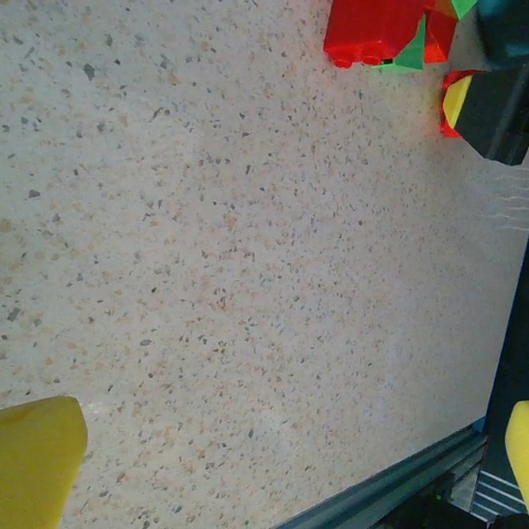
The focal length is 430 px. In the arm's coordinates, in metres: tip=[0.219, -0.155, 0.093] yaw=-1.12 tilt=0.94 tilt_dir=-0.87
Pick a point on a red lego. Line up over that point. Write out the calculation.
Red lego: at (368, 32)
Where the gripper would land: (96, 326)
Error right in the image: about 0.127 m
Error up in the image: about 0.108 m
Image right, in the arm's axes = (cos(yaw), sin(yaw)) = (cos(-1.12), sin(-1.12)) = (0.436, -0.900)
Image up, in the arm's axes = (-sin(yaw), cos(yaw)) = (0.900, 0.436)
Move = error right * image right + error up * image up = 0.127 * (0.436, -0.900) + 0.108 * (0.900, 0.436) = (0.153, -0.067) m
Target = tip + move = (0.219, -0.155) + (0.153, -0.067) = (0.372, -0.222) m
Distance to move = sqrt(0.153^2 + (-0.067)^2) = 0.167 m
Lined up before moving (within 0.02 m)? 0.167 >= 0.02, so no
